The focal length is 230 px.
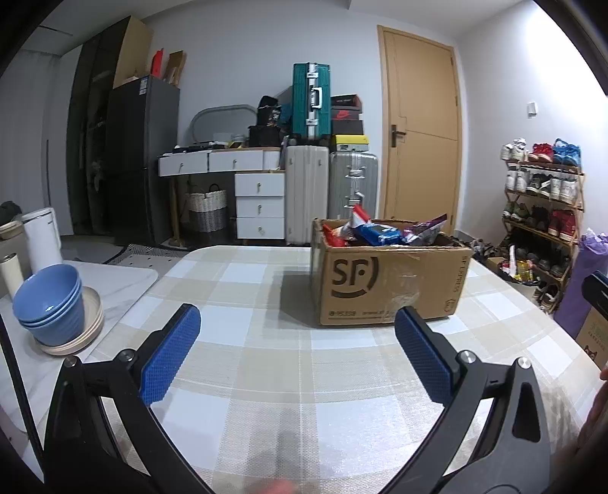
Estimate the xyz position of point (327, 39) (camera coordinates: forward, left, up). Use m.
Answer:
(1.696, -0.300, 2.009)

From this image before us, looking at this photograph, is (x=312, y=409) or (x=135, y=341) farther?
(x=135, y=341)

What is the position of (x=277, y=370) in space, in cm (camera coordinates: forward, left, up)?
(21.5, 2.1, -13.7)

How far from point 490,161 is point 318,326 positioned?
8.280ft

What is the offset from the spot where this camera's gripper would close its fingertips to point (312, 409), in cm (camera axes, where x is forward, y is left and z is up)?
(3.7, -1.3, -11.9)

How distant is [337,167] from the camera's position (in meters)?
1.645

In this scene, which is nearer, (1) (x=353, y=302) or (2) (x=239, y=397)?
(2) (x=239, y=397)

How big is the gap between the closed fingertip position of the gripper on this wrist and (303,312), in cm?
20.0

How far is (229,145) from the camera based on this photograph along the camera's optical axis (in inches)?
64.99

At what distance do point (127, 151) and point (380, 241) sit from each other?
6.701 ft

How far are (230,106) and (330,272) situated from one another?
2110 millimetres

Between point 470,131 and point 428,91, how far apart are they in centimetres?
67.0

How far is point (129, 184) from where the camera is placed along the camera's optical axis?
152.5 centimetres

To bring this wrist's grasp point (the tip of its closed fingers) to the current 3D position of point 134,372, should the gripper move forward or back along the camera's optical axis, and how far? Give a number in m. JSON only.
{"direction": "back", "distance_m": 0.077}

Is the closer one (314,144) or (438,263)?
(438,263)

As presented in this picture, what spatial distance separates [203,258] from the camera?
0.481 metres

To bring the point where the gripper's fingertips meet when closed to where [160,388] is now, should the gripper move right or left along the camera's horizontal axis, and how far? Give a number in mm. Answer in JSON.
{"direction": "left", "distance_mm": 50}

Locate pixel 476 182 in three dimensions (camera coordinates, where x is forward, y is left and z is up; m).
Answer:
(1.934, -1.949, 0.617)

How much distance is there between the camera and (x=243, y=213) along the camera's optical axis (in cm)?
172.3

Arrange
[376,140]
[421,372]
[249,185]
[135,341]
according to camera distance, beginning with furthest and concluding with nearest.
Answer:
1. [376,140]
2. [249,185]
3. [135,341]
4. [421,372]

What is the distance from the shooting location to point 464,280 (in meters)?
0.262

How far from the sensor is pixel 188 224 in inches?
69.76

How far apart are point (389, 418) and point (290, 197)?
1623 mm

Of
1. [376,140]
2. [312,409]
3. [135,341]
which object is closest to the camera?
[312,409]

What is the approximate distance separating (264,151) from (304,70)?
2.441 ft

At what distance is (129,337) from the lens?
0.733 ft

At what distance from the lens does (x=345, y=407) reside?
6.67 inches
